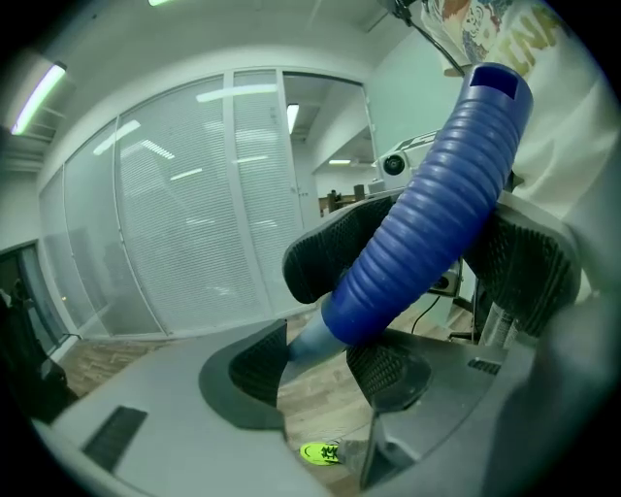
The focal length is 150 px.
Q1. If I'm looking through this camera, how far away is point [202, 149]?
Options: 0.901 m | 0.202 m | 0.427 m | 1.903 m
A1. 0.901 m

Q2. How far does the camera sit from point [313, 210]?
Options: 4.993 m | 2.431 m
A2. 4.993 m

Q3. Tell me if point [349, 131] is farther away than point [230, 214].
Options: Yes | No
A3. Yes

